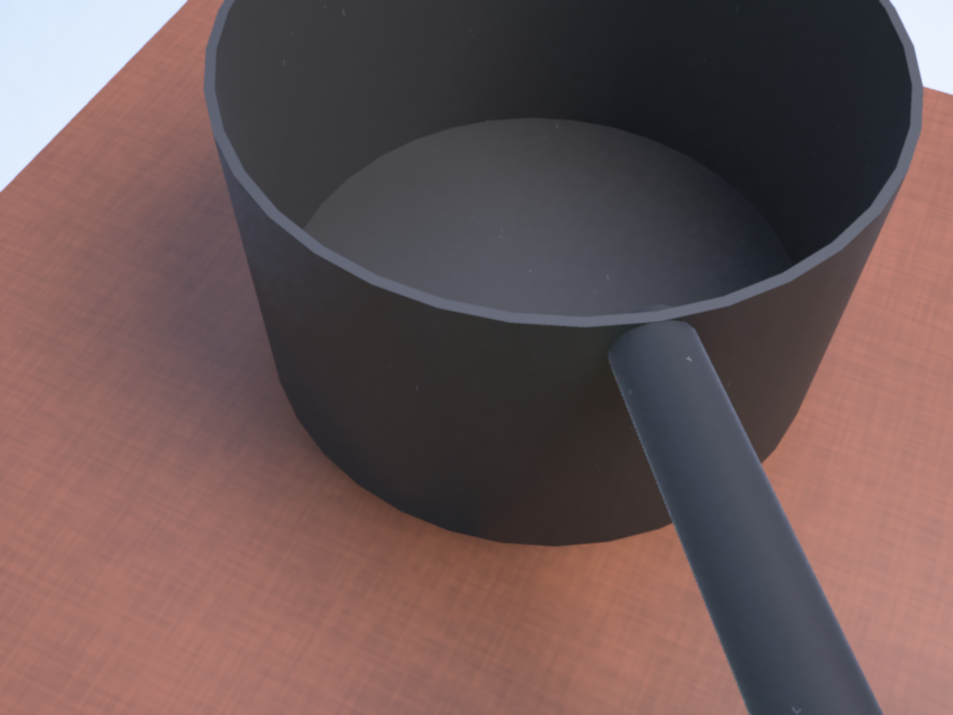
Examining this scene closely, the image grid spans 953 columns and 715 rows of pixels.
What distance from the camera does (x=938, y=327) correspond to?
420mm

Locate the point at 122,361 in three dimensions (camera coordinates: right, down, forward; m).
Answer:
(-0.123, 0.001, 0.409)

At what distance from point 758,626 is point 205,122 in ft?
1.126

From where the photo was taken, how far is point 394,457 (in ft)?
1.137

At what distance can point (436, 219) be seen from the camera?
44.4 cm

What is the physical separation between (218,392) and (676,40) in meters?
0.207

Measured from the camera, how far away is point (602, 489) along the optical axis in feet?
1.114

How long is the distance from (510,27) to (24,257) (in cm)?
20.0

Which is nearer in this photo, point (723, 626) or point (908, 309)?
point (723, 626)

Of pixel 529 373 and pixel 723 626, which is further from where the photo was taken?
pixel 529 373

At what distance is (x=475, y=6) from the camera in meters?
0.432

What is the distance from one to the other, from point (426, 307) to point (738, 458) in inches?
3.20

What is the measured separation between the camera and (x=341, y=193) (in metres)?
0.452

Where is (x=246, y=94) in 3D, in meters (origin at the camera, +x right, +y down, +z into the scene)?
(-0.071, -0.081, 0.365)

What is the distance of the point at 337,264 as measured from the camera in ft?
0.932

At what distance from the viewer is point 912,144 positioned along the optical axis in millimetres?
310

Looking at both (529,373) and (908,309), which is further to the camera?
(908,309)
